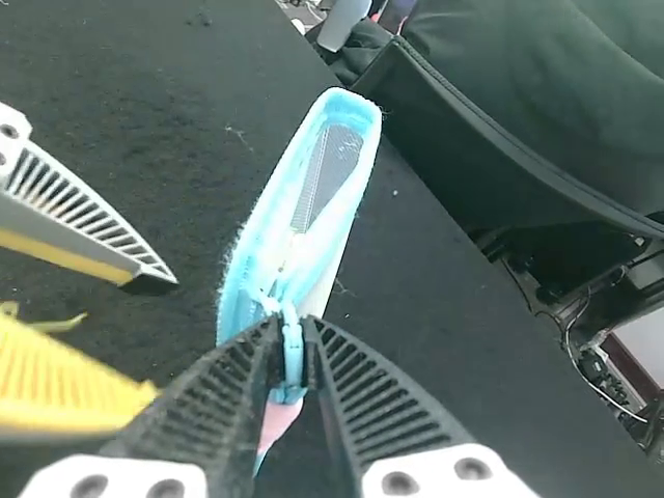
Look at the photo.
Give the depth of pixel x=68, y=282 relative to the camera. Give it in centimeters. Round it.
~31 centimeters

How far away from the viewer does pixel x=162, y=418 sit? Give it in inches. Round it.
~4 inches

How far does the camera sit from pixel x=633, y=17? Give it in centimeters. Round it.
~50 centimeters

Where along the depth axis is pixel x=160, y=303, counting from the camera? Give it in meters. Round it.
~0.33 meters

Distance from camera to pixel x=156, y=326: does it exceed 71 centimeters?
no

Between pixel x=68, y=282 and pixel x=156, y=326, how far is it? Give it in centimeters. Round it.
~6 centimeters

